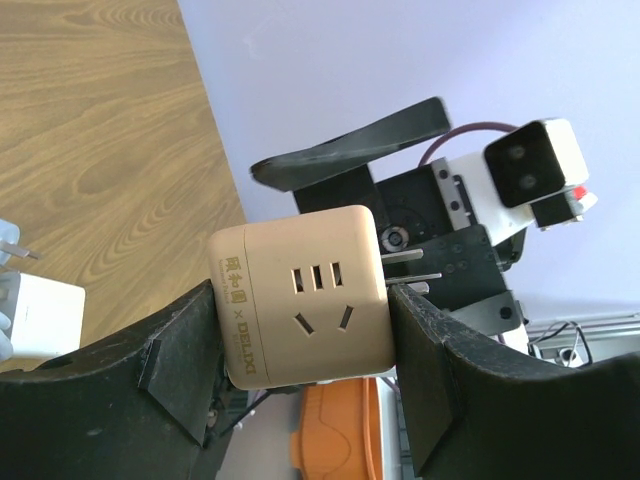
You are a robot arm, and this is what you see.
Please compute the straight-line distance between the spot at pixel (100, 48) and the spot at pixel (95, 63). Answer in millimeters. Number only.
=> 23
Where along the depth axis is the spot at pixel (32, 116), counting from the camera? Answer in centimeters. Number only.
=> 31.7
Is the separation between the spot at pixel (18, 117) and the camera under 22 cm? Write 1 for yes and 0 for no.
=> 0
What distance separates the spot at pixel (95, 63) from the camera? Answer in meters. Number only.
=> 0.399
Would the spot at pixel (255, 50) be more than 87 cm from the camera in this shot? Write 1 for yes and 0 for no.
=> 0
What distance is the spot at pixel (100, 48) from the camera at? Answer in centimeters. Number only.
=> 41.0
